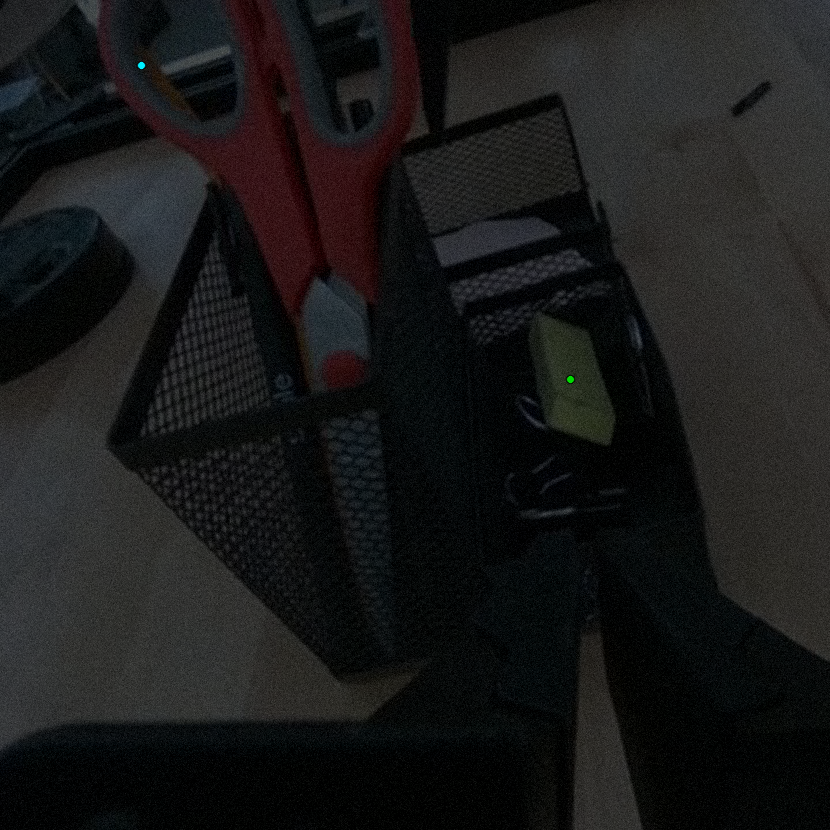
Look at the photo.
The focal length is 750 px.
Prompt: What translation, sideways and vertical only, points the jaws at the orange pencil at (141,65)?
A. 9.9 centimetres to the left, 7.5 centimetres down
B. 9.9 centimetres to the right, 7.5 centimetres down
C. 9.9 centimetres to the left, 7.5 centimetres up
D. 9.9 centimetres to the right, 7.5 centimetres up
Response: C

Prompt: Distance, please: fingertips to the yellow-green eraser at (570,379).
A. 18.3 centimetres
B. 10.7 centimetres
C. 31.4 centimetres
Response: B

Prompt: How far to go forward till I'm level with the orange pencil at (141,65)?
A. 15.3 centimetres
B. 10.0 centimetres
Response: B

